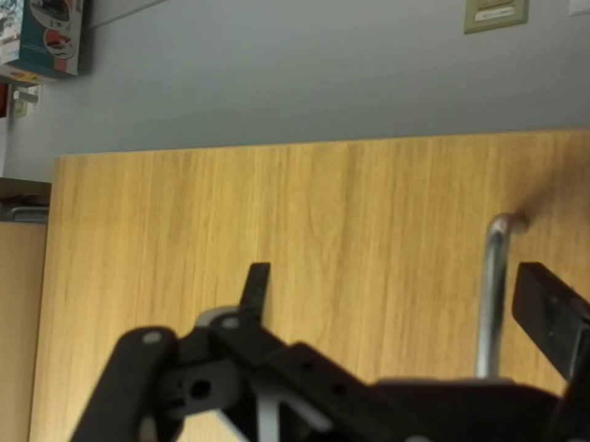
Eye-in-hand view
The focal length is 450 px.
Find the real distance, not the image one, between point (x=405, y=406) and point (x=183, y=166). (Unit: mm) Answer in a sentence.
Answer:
Measured in 3D, the distance from point (x=405, y=406) to point (x=183, y=166) is 264 mm.
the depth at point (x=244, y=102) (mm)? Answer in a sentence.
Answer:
The depth of point (x=244, y=102) is 811 mm.
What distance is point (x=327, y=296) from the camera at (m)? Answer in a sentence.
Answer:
Point (x=327, y=296) lies at roughly 0.237 m from the camera.
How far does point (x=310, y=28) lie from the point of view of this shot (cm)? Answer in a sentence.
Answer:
Looking through the camera, point (x=310, y=28) is about 72.2 cm away.
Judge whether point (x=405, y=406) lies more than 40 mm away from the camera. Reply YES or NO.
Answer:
YES
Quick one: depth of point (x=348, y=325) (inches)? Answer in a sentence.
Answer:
The camera sees point (x=348, y=325) at a depth of 9.0 in.
